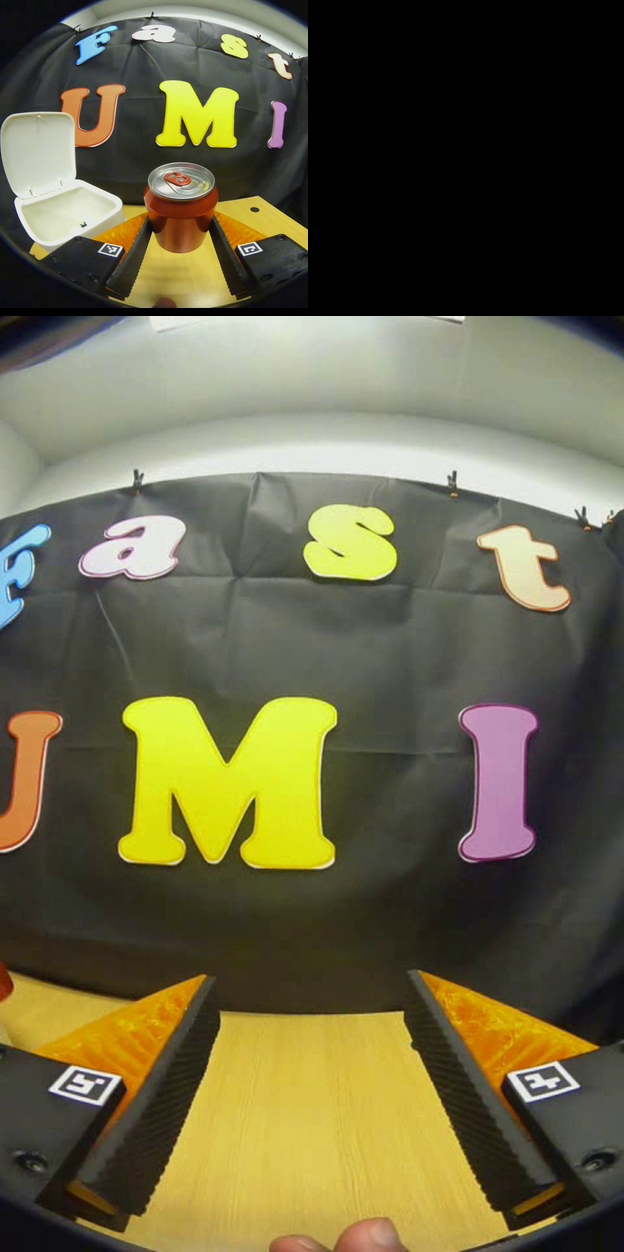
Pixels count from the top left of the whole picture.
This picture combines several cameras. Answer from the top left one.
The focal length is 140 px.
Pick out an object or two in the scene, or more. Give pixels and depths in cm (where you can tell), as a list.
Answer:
- wooden desk [175,273]
- red pop can [180,210]: 8.5 cm
- white desktop bin [68,212]

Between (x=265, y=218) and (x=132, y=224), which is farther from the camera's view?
(x=265, y=218)

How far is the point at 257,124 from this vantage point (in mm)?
479

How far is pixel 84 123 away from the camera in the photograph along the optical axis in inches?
19.91

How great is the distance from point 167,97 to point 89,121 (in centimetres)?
32.9

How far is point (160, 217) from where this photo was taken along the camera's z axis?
9.3 centimetres

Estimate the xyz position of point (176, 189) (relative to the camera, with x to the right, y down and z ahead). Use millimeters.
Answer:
(16, 29, 93)

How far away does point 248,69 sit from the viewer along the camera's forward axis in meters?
0.456

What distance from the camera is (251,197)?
1.907ft

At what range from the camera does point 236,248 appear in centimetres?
5.2

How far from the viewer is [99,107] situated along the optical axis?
496mm

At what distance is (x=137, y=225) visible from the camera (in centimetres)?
10.9

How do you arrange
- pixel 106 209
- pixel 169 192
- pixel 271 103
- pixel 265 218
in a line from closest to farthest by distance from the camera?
pixel 169 192, pixel 106 209, pixel 265 218, pixel 271 103

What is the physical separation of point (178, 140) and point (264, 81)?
62.2 cm

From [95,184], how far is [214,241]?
573 mm

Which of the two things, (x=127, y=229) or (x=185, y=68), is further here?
(x=185, y=68)

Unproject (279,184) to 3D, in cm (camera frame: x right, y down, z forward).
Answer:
(69.4, 20.2, 50.8)

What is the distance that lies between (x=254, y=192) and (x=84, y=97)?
977mm
